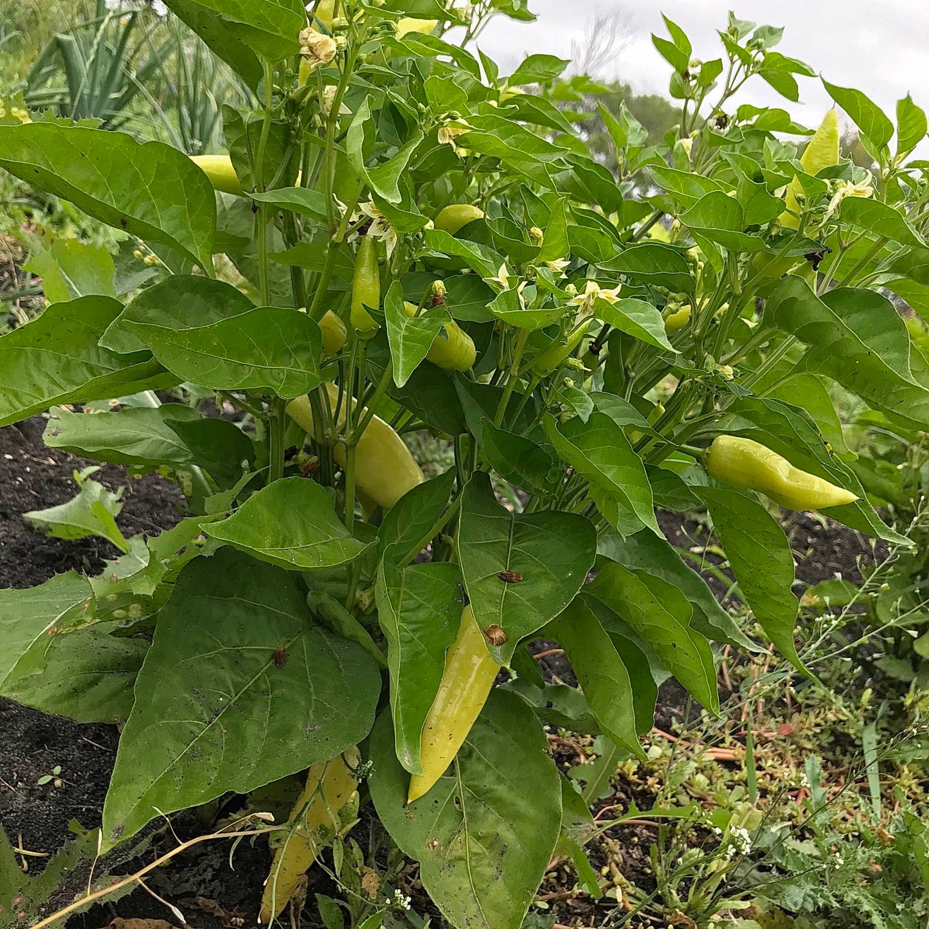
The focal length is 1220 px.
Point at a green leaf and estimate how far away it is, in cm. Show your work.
Position in the image: (233, 694)
Edges: (102, 828), (308, 616)
Size in the image = √((308 − 102)² + (828 − 616)²) = 296 px
Actual size ≈ 14.7 cm
Distance from the camera = focal length × actual size ÷ size in the image = 1220 × 14.7 ÷ 296 = 60.6 cm
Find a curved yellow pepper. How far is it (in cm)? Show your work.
Position in the image: (455, 703)
Edges: (411, 802), (470, 607)
Size in the image = √((470 − 411)² + (802 − 607)²) = 204 px
Actual size ≈ 10.4 cm
Distance from the camera = focal length × actual size ÷ size in the image = 1220 × 10.4 ÷ 204 = 62.2 cm
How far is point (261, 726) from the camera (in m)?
0.603
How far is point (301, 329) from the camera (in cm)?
57.8
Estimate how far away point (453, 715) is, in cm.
62.2
